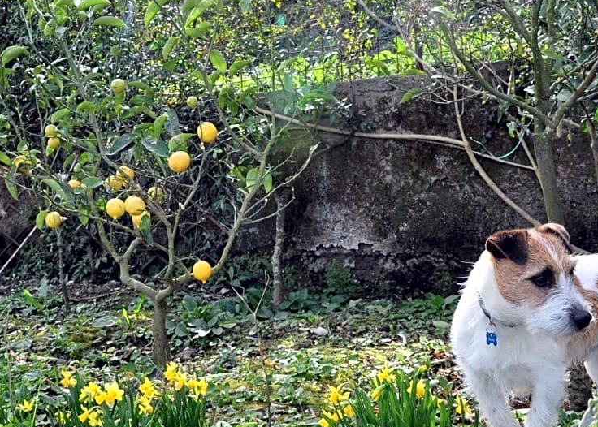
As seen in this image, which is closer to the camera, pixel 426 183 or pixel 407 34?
pixel 407 34

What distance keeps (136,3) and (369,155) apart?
2.18m

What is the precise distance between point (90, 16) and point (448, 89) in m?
2.68

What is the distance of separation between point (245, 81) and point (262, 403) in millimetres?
3403

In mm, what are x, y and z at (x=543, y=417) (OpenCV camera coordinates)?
(882, 736, 3043)

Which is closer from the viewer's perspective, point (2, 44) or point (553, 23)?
point (553, 23)

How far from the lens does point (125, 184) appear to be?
4.49m

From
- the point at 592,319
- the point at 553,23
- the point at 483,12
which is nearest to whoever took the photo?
the point at 592,319

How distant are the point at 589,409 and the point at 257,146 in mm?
4559

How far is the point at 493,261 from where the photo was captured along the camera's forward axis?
3.25 m

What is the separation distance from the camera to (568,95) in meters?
4.23

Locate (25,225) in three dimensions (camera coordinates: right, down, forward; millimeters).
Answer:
(-2580, 111, 7972)

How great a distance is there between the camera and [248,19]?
20.7ft

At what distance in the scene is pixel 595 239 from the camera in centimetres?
620

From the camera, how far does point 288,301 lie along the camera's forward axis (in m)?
6.43

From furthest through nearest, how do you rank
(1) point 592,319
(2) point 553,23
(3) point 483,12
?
1. (3) point 483,12
2. (2) point 553,23
3. (1) point 592,319

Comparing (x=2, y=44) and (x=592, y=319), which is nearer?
(x=592, y=319)

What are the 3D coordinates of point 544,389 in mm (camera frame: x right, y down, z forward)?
(909, 651, 3124)

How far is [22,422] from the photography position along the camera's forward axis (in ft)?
12.2

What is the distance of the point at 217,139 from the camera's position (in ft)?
22.6

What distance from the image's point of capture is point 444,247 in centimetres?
652

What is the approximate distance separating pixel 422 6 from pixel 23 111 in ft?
14.6

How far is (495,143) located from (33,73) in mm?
3506
